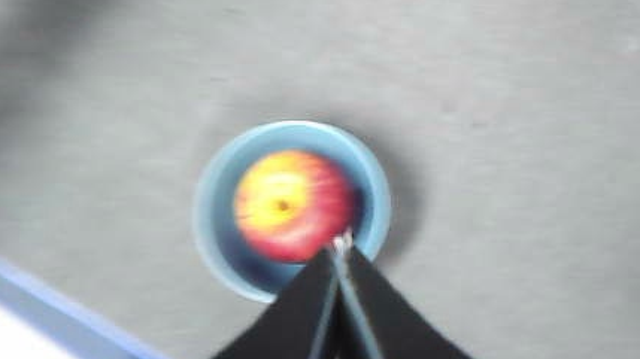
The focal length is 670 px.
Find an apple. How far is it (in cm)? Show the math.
Location: (294, 198)
Endpoints: (248, 239), (336, 166)
Size in pixels = sqrt((336 - 248)**2 + (239 - 166)**2) = 114 px
Physical size ~ 7.4 cm
Depth = focal length * physical size / size in pixels = 670 * 7.4 / 114 = 43.5 cm
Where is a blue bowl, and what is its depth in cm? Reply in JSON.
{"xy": [245, 270], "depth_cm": 43.6}
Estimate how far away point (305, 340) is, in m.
0.091
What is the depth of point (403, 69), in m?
0.516
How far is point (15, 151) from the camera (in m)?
0.527
